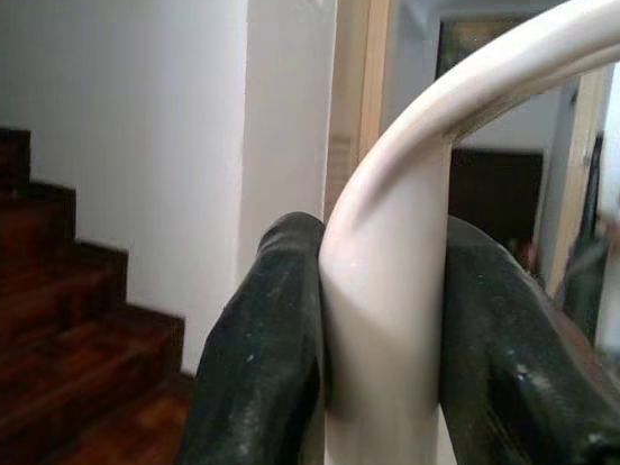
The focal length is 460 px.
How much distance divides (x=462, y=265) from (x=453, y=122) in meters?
0.021

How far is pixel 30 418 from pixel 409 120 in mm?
991

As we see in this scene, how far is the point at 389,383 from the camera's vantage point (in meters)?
0.074

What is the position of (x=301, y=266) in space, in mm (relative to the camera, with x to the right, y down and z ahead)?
(-1, 5, 66)

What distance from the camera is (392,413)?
76 millimetres

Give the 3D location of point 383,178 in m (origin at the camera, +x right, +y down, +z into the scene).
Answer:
(0.010, -0.008, 0.063)

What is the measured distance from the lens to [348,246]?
66mm

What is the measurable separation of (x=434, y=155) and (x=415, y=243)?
1.3 cm

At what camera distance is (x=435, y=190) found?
2.56 inches

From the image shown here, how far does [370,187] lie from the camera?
63 mm

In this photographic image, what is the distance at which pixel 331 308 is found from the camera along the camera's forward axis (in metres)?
0.071

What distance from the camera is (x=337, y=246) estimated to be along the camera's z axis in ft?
0.217

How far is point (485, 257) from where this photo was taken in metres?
0.066

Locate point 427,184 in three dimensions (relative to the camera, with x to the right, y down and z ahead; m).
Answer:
(0.017, -0.007, 0.064)

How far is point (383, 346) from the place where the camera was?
0.237 feet
